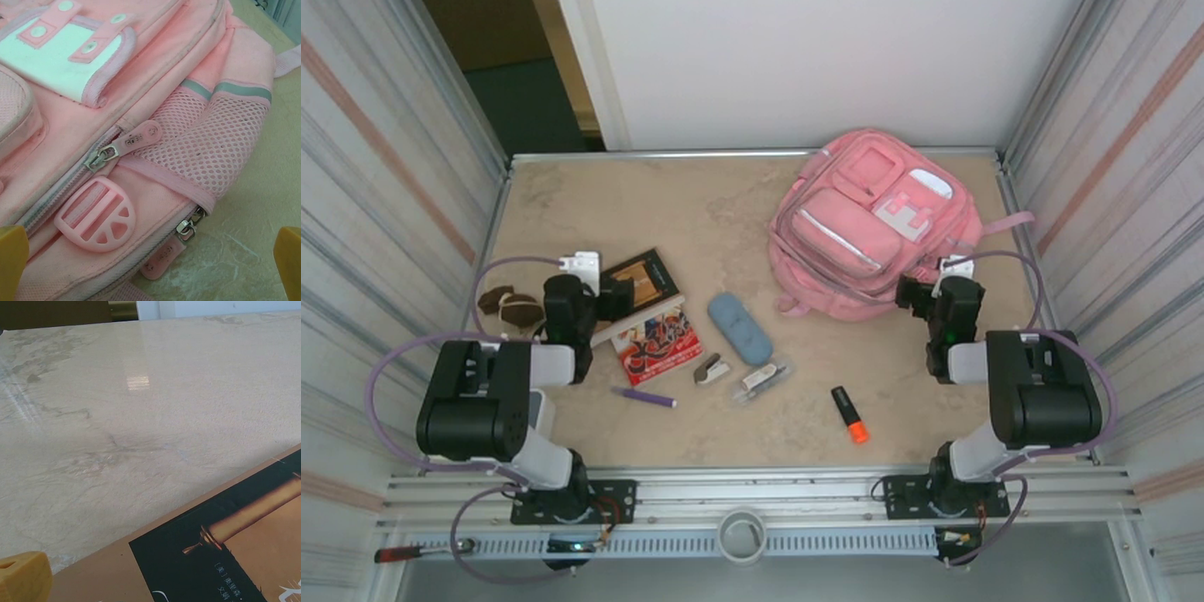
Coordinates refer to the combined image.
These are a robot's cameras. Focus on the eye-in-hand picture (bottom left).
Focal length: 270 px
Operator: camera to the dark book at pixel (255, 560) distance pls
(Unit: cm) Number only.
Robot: 12.9
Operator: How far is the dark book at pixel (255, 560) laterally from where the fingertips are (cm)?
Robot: 3.5 right
